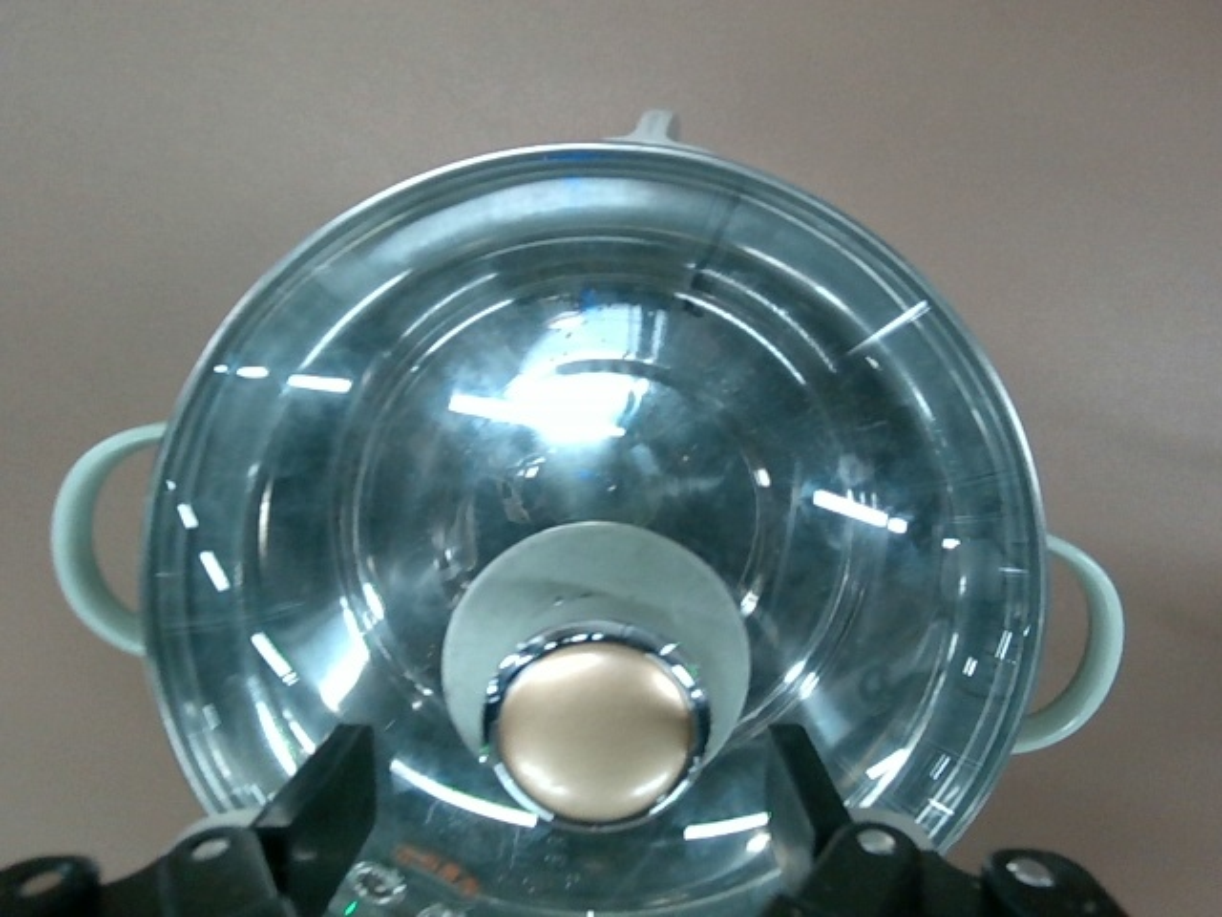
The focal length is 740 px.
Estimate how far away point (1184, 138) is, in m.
0.310
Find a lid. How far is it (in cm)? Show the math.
Location: (634, 335)
Edge pixels: (149, 528), (1041, 528)
Apparent span = 1041 - 149 = 892 px
Real span ≈ 23.8 cm
Distance from the camera = focal length × real span / apparent span = 740 × 23.8 / 892 = 19.7 cm
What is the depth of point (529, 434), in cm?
21.6
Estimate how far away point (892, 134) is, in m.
0.308
